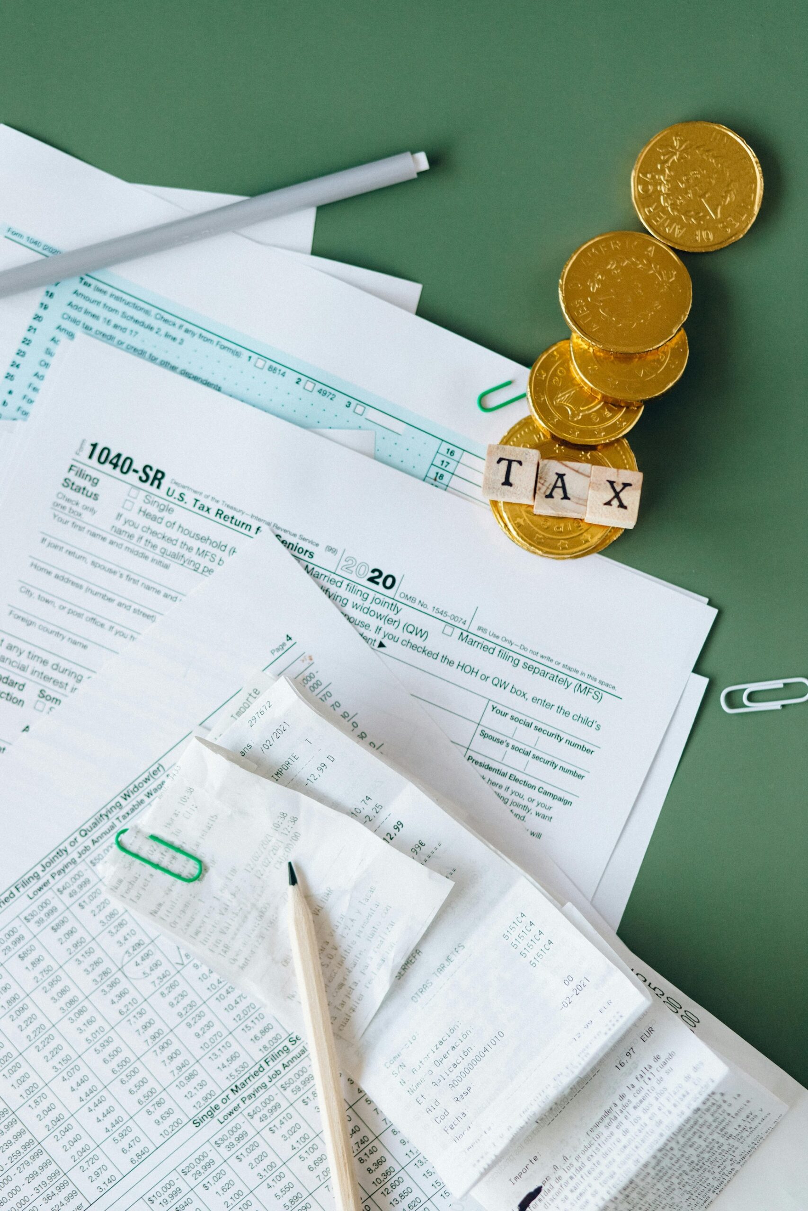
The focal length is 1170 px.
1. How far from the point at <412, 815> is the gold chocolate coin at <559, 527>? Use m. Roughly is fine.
0.10
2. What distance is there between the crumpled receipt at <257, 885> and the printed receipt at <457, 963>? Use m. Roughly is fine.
0.06
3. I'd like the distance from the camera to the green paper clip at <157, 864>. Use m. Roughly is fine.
0.35
